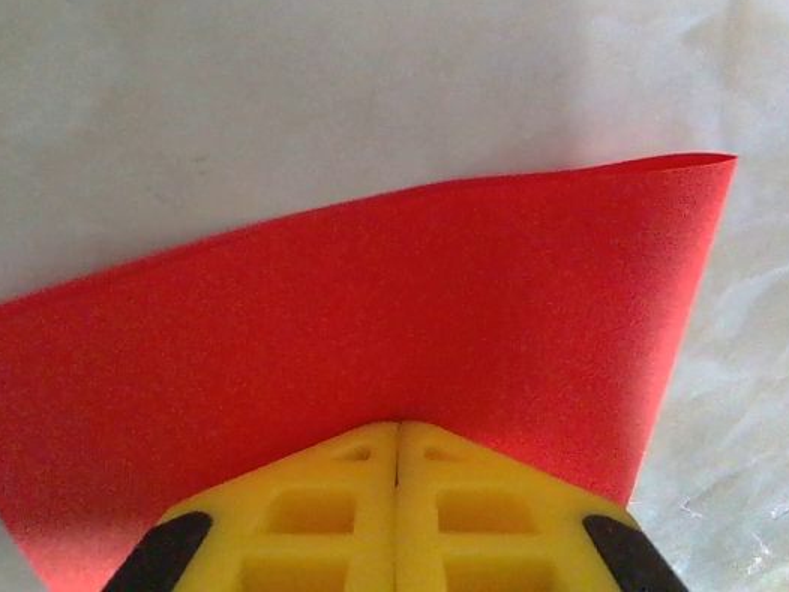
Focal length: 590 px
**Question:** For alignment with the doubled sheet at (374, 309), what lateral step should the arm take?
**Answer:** To line the gripper up with the doubled sheet at (374, 309), it needs to move 0.3 centimetres to the left.

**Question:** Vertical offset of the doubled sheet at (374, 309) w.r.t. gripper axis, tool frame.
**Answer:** In the wrist view, the vertical jog that puts the tool tip in line with the doubled sheet at (374, 309) is 2.9 centimetres up.

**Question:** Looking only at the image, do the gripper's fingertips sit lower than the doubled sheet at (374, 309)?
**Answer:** Yes.

